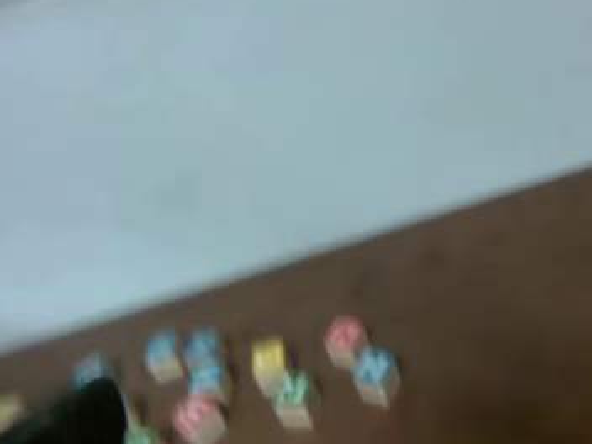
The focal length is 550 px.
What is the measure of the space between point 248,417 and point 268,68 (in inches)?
13.45

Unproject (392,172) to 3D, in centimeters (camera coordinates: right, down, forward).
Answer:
(11.6, -5.9, 63.9)

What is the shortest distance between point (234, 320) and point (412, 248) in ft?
0.724

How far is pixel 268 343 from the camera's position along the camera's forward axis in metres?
0.588

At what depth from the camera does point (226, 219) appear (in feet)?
2.163

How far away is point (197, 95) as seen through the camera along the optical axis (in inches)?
22.81

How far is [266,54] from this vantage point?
56.1cm

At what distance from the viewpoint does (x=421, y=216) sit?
67.4 centimetres

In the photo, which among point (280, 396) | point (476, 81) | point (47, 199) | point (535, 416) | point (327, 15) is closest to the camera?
point (535, 416)

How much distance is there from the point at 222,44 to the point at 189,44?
3.2 centimetres

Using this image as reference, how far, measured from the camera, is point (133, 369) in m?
0.627

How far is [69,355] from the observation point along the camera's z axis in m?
0.685

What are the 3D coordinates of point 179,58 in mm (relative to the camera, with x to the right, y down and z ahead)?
(-113, -162, 560)

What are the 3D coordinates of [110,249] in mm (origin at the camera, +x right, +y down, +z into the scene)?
(-210, 31, 671)

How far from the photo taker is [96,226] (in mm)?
653

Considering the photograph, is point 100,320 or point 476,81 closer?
point 476,81

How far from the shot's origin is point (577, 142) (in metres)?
0.630

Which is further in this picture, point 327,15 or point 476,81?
point 476,81

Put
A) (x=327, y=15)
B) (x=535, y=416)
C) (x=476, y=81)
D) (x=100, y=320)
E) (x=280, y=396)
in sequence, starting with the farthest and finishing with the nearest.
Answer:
1. (x=100, y=320)
2. (x=476, y=81)
3. (x=327, y=15)
4. (x=280, y=396)
5. (x=535, y=416)

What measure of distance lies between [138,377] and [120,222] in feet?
0.561

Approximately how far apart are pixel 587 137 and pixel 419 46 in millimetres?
253

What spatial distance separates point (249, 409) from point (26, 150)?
34.7 centimetres

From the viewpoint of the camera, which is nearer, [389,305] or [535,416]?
[535,416]
